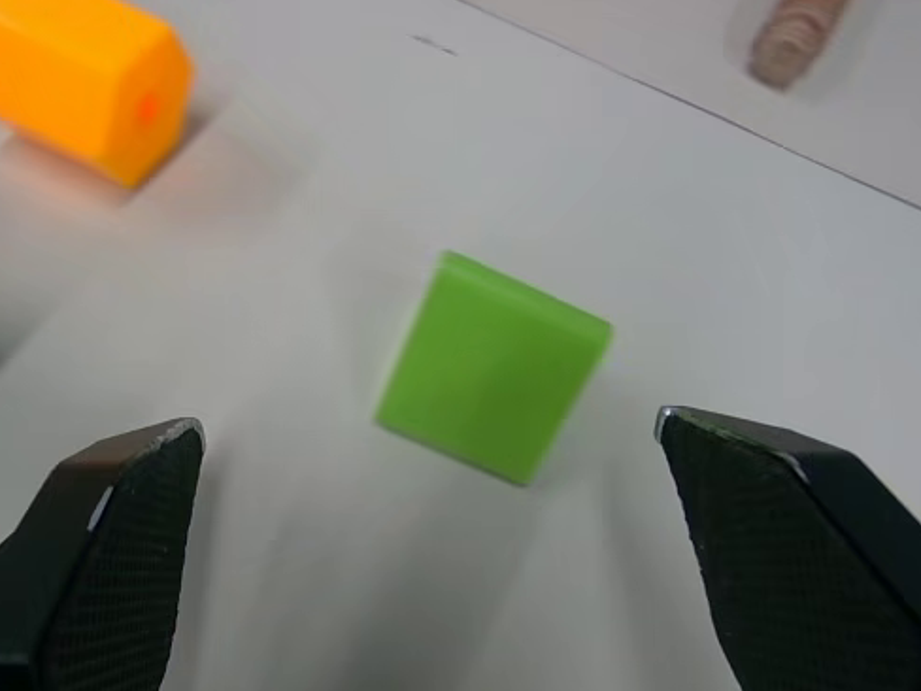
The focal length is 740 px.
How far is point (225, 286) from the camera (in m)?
0.133
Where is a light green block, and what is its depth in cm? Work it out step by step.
Location: (491, 367)
Edges: (408, 334), (571, 408)
Span in the image = √((571 − 408)² + (408 − 334)²) = 179 px
Physical span ≈ 2.7 cm
Distance = focal length × physical span ÷ span in the image = 740 × 2.7 ÷ 179 = 11.2 cm
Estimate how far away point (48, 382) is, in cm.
11.7
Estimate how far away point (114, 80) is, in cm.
11.7
